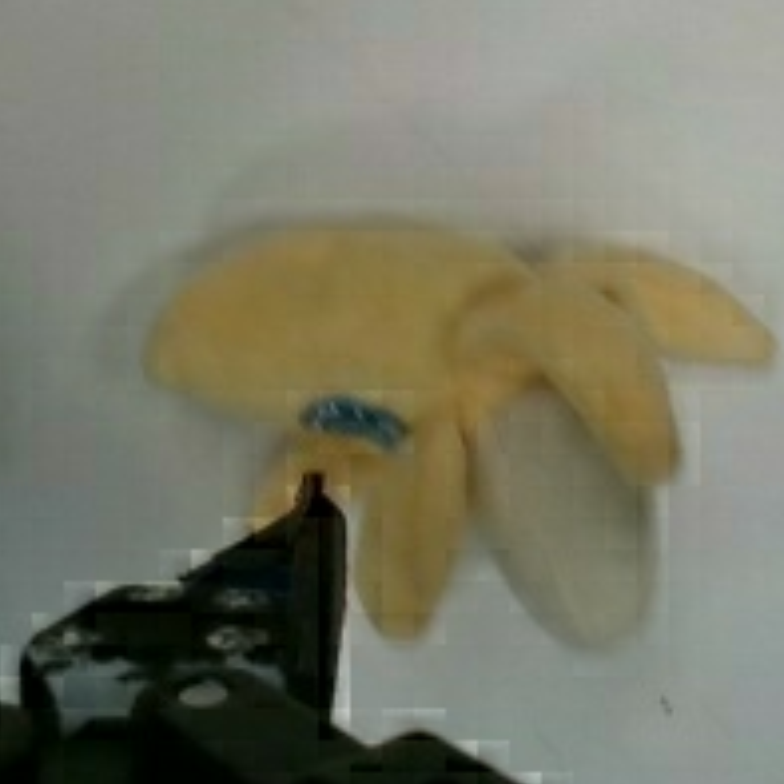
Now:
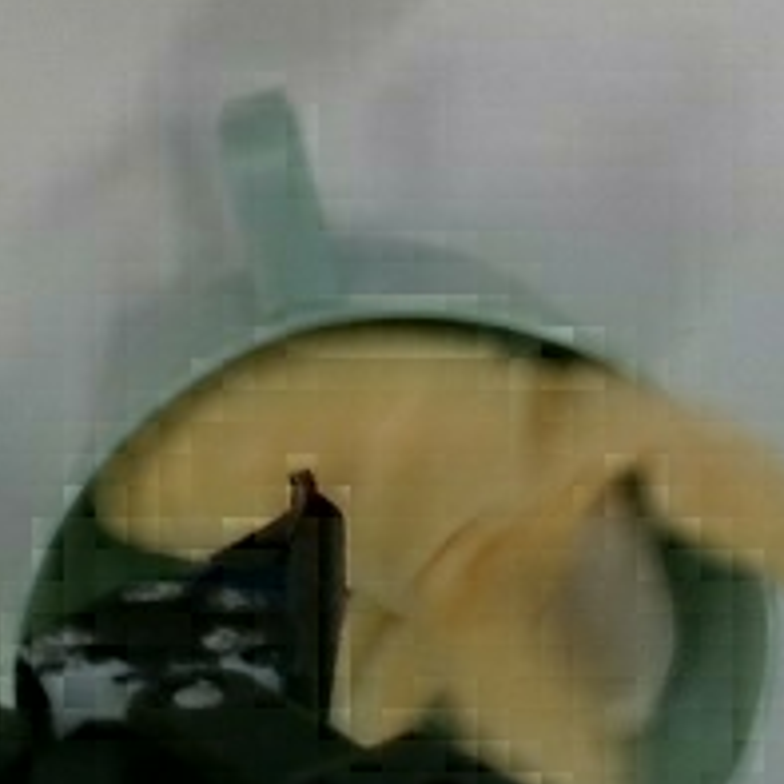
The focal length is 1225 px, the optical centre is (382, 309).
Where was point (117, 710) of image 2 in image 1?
on the gripper
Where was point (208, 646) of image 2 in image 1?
on the gripper
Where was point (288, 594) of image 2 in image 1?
on the gripper
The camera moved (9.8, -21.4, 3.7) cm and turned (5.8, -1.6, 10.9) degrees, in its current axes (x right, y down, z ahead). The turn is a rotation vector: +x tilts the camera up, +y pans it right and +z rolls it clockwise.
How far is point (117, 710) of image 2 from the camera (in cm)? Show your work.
Match in image 1: it moves with the camera, so can't triangulate
Depth by eye ~ 10.6 cm
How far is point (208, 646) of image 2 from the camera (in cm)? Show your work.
Match in image 1: it moves with the camera, so can't triangulate
Depth by eye ~ 11.3 cm
